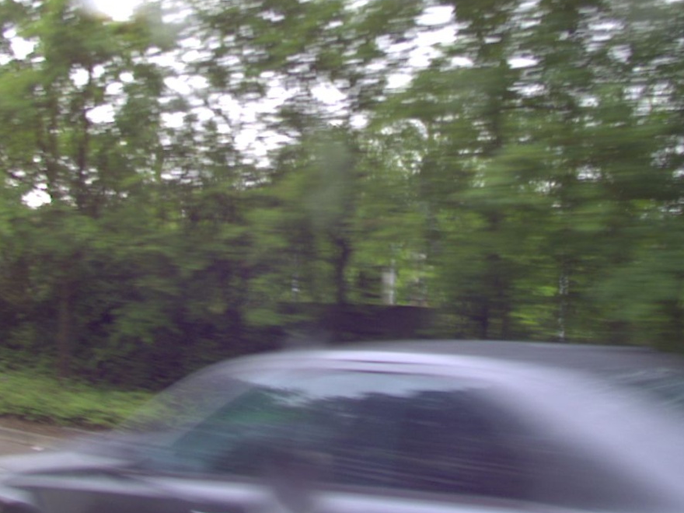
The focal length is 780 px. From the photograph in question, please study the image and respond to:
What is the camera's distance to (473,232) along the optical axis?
8.14 m

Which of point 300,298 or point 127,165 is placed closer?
point 300,298

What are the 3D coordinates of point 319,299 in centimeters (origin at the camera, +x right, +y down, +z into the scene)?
(-34, 61, 1115)

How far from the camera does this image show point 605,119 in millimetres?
6186

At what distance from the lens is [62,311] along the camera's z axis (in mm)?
13931

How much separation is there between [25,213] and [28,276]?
361cm

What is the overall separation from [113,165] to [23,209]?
2.45m

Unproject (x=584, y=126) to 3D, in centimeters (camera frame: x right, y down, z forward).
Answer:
(193, -100, 658)

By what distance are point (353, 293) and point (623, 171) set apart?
5064mm

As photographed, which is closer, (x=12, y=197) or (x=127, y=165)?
(x=12, y=197)

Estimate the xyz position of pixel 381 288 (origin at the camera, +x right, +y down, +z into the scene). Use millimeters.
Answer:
(564, 484, 11756)

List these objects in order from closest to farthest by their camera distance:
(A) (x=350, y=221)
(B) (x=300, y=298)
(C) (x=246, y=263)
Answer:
(A) (x=350, y=221)
(B) (x=300, y=298)
(C) (x=246, y=263)

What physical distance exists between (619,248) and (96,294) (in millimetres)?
8807

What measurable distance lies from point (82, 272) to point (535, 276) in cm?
632

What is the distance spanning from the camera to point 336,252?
11170 millimetres

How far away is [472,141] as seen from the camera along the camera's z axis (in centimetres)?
722

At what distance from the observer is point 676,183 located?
742 cm

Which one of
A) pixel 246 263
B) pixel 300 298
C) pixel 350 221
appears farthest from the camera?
pixel 246 263

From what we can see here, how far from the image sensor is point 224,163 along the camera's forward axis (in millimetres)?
10050

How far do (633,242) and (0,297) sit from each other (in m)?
10.9

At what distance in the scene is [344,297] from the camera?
10.9 meters

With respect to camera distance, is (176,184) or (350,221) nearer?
(350,221)

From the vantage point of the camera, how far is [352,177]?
850 cm
